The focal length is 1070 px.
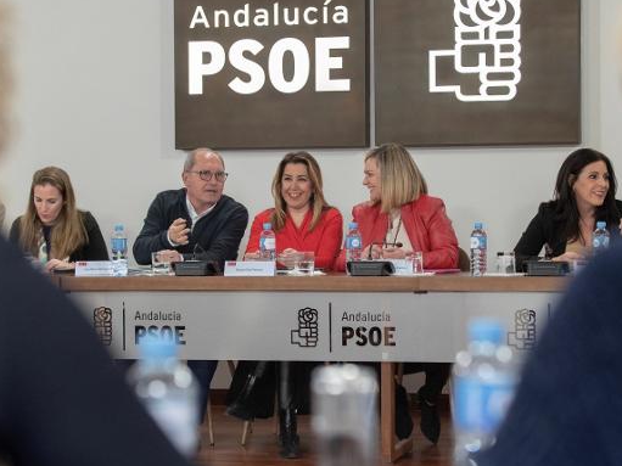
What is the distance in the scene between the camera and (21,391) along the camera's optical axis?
0.66 m

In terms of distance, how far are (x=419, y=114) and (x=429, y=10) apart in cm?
59

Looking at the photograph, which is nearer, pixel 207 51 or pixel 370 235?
pixel 370 235

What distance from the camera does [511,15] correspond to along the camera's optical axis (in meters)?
5.90

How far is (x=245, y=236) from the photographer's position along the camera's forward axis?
20.2ft

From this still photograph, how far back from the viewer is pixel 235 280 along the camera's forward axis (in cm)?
430

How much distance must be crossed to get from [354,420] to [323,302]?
10.3 ft

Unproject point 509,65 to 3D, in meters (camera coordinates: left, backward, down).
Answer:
(-1.10, -5.90, -0.93)

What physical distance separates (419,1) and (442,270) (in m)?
1.87

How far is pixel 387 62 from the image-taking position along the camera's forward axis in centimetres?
602

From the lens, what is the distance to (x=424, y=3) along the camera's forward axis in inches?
235

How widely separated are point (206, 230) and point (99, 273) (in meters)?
0.92

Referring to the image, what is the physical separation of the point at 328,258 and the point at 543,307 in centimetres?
138

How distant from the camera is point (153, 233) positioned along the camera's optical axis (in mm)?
5452

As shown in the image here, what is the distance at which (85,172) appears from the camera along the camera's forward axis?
6.36 metres

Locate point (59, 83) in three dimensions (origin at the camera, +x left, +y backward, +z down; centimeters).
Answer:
(151, -646, -90)

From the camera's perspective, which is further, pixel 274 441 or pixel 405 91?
pixel 405 91

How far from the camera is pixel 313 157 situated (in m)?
5.82

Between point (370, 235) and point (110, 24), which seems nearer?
point (370, 235)

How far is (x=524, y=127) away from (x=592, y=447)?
534cm

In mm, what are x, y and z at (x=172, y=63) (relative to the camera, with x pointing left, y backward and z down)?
(818, -6326, -998)
